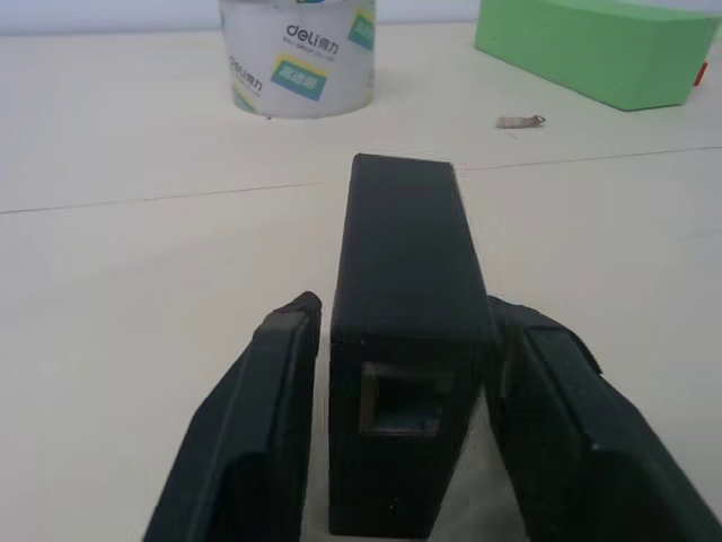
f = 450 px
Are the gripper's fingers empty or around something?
The fingers are on either side of a black block-like object.

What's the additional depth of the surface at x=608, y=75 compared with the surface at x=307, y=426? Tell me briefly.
Around 20 cm deeper.

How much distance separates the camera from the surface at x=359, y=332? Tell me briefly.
Around 7 cm.

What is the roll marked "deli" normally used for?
Taping things, such as sealing boxes

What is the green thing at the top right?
It is a green box-shaped block.

